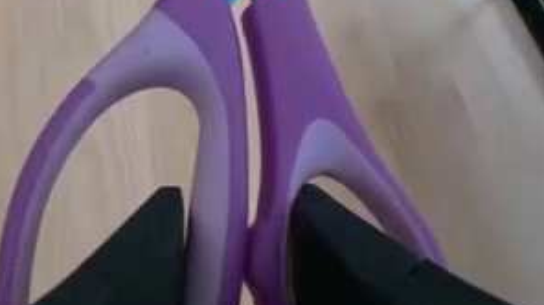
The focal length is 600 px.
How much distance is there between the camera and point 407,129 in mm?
400

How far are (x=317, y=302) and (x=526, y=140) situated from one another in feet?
1.311

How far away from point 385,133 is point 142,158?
0.163m

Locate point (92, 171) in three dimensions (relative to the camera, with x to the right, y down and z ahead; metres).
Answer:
(-0.088, 0.010, 0.283)

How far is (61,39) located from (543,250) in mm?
313

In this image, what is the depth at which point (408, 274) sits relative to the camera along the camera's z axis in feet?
0.246

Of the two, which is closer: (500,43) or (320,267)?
(320,267)

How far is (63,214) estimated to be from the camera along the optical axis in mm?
265

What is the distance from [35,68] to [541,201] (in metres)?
0.328

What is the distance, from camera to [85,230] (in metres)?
0.266

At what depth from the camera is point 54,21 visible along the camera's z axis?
31.9cm

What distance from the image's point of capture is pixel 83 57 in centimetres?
31.5

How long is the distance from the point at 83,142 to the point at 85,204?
35 mm

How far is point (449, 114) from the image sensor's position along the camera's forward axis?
42.7 centimetres

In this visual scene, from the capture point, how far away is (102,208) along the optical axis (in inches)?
10.84

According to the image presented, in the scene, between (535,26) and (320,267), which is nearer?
(320,267)

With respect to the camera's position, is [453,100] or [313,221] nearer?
[313,221]

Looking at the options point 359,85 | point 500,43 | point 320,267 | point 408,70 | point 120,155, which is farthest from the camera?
point 500,43

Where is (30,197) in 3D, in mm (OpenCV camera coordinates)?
(-44, 8, 103)

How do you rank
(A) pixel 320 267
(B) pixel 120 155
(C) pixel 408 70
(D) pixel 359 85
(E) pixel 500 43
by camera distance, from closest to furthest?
(A) pixel 320 267
(B) pixel 120 155
(D) pixel 359 85
(C) pixel 408 70
(E) pixel 500 43

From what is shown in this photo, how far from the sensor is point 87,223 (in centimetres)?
26.8

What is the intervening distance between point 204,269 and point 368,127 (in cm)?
30.4

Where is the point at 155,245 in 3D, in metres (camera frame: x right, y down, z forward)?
(-0.016, 0.012, 0.078)
